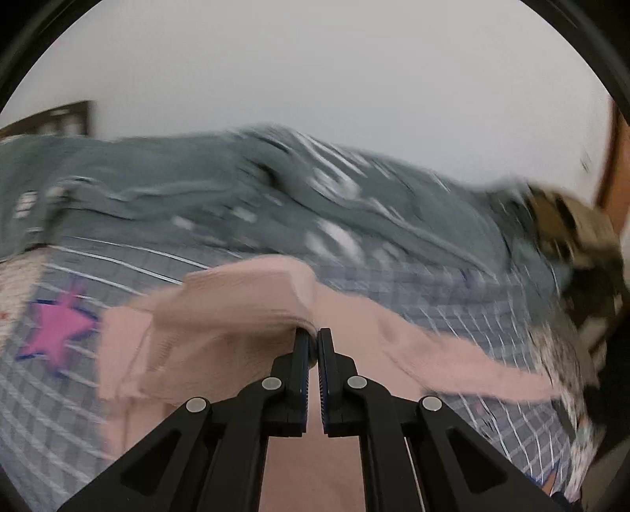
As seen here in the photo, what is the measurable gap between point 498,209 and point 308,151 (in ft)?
1.675

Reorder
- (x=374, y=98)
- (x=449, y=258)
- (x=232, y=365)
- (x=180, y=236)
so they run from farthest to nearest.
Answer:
(x=374, y=98)
(x=449, y=258)
(x=180, y=236)
(x=232, y=365)

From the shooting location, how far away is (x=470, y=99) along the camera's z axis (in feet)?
1.700

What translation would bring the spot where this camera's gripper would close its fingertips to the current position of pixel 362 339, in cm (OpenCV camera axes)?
(7.0, 5.5, 18.8)

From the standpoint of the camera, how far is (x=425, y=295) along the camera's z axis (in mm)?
403

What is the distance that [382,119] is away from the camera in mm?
602

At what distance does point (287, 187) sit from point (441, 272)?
31.5 cm

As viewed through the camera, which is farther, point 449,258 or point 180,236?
point 449,258

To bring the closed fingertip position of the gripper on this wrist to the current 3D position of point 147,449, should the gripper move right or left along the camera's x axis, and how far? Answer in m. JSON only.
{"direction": "left", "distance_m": 0.042}

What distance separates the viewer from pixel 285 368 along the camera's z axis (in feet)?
0.281

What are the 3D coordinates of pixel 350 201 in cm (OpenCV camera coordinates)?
(7.0, -12.9, 41.6)

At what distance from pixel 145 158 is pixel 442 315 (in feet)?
2.145

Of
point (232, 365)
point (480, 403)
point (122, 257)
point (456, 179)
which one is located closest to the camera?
point (232, 365)

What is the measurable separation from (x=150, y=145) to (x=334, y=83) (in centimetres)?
52.5

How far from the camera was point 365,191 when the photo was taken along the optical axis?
1.484 ft

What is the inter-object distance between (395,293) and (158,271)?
0.378m

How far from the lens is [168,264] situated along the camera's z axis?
324mm

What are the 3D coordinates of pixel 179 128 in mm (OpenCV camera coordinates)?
(-439, -486, 614)

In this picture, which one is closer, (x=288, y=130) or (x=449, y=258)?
(x=449, y=258)

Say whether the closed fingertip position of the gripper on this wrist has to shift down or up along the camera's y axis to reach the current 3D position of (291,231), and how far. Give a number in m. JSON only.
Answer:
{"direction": "up", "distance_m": 0.103}

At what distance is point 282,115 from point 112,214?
1.780ft

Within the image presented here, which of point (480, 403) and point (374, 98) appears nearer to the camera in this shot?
point (480, 403)

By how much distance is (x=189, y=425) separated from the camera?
0.052 metres

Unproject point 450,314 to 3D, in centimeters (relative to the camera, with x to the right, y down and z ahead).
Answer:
(26.5, 7.7, 40.5)

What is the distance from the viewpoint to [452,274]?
40.1cm

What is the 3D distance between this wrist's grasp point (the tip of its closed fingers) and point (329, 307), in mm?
219

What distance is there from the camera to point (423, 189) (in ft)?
1.713
